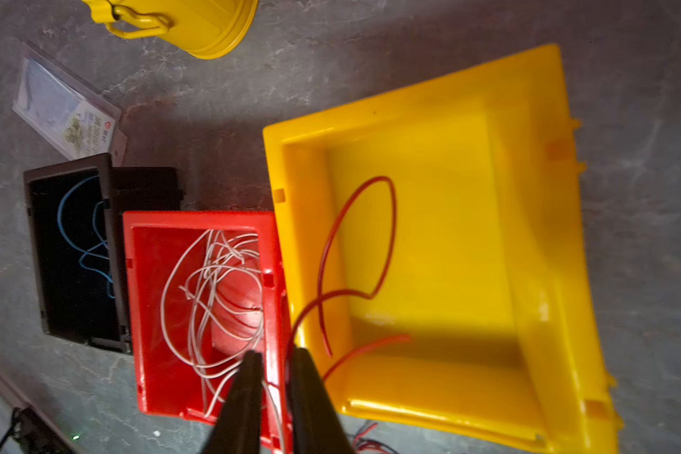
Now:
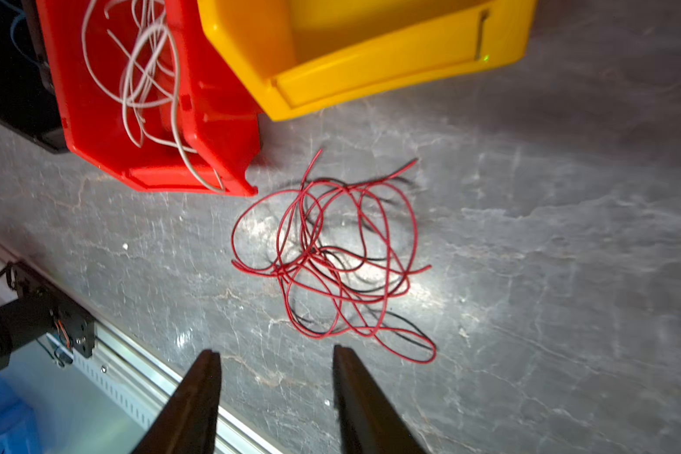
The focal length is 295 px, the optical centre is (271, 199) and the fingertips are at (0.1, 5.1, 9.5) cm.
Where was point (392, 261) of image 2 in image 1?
out of view
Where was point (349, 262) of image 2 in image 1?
out of view
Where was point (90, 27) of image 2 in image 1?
[167, 299]
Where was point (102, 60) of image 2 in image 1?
[174, 319]
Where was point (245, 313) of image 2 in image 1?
out of view
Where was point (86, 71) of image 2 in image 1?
[163, 339]
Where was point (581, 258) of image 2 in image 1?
out of view
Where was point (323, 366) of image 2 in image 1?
out of view
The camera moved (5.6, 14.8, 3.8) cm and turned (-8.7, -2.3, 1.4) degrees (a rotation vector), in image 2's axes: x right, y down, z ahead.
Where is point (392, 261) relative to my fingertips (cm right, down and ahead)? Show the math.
Match in image 1: out of view, so can't triangulate
Depth by eye ≈ 19.5 cm
Right of the camera ≈ 8.0 cm
Down from the camera ≈ 3.8 cm
Offset = (right, down, depth) - fingertips = (8.0, 3.8, 19.5) - (0.1, 5.1, 9.5) = (7.9, -1.3, 10.0) cm
Is that point where the fingertips would close? no
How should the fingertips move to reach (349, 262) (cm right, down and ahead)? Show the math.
Match in image 1: out of view, so can't triangulate
Depth by eye ≈ 21.0 cm
Right of the camera ≈ 5.5 cm
Down from the camera ≈ 4.2 cm
Offset = (right, down, depth) - fingertips = (5.5, 4.2, 21.0) - (0.1, 5.1, 9.5) = (5.4, -0.9, 11.5) cm
Is that point where the fingertips would close? no
